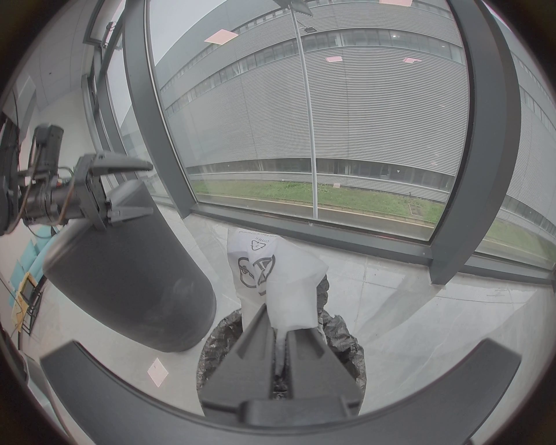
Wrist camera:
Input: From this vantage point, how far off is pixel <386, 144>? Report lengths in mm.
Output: 362 millimeters.
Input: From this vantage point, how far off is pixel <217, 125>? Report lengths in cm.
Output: 59.3 centimeters.
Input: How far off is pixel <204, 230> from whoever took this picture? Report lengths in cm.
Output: 84.4 centimeters.
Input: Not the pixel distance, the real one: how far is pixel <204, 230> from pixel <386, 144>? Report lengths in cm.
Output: 94.5 centimeters.
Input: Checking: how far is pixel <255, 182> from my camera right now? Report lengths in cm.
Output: 69.7 centimeters.
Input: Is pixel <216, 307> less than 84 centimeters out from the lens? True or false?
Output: True.
